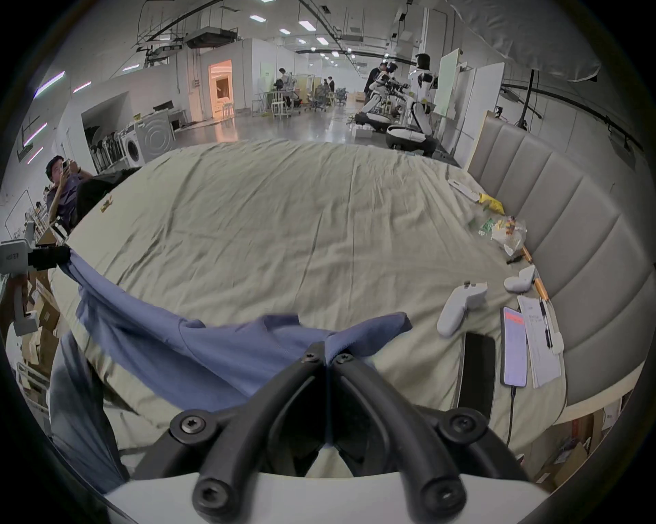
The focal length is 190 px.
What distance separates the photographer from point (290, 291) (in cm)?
30.0

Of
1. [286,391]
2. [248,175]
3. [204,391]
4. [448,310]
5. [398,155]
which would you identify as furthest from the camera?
[398,155]

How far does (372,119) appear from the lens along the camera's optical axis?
294.8 centimetres

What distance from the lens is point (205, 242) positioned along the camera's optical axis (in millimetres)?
355

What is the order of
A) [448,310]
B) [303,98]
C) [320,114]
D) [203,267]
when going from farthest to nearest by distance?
[303,98]
[320,114]
[203,267]
[448,310]

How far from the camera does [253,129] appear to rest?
131.52 inches

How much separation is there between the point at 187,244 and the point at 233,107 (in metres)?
7.41

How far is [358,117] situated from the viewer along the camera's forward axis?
3043 mm

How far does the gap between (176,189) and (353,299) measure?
2.248ft

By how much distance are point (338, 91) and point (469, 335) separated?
23.850ft

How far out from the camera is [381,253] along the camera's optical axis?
365 millimetres

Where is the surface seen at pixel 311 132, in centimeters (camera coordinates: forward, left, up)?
(301.8, 30.1, 235.9)

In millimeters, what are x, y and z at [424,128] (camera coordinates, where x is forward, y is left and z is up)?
(2070, -1351, 1883)

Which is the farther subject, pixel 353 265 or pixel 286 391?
pixel 353 265

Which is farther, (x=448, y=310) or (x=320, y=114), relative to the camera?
(x=320, y=114)

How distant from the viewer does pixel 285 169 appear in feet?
1.95

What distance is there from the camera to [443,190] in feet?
1.90

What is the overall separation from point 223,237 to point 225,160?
21.04 inches

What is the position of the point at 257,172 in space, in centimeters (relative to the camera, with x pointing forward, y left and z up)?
(57.9, 23.9, 30.4)

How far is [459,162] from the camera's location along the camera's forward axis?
2332 millimetres

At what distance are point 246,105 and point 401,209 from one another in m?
7.43

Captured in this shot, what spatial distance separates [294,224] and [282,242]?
0.182 feet

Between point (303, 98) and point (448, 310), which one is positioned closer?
point (448, 310)
